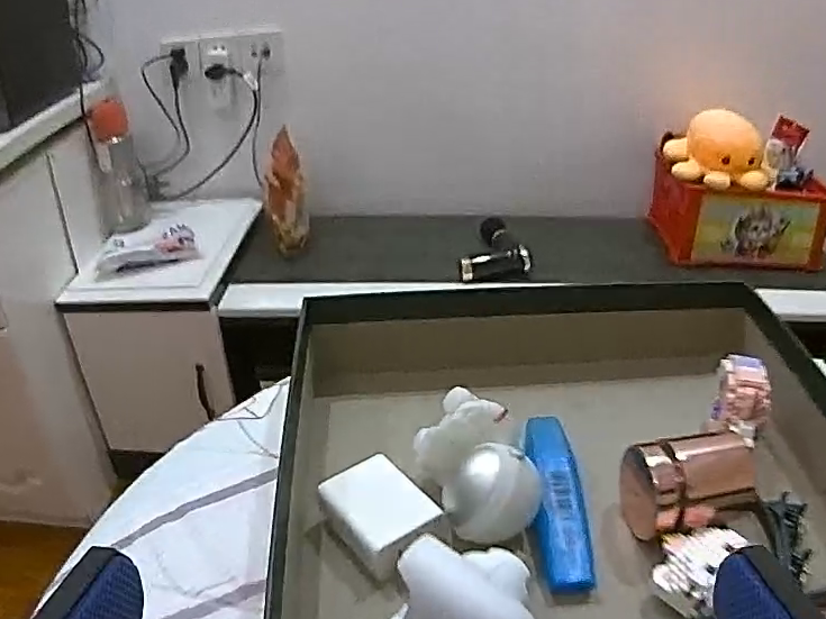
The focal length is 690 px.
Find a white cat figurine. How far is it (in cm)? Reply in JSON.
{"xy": [462, 428], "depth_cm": 31.4}
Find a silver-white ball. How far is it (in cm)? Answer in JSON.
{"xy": [496, 492], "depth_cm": 29.2}
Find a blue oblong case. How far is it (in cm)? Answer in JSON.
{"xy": [560, 501], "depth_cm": 31.4}
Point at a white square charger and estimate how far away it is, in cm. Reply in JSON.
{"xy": [378, 512], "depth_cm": 30.2}
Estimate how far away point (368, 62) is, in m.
1.23
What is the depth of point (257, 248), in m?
1.27
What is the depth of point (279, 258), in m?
1.24
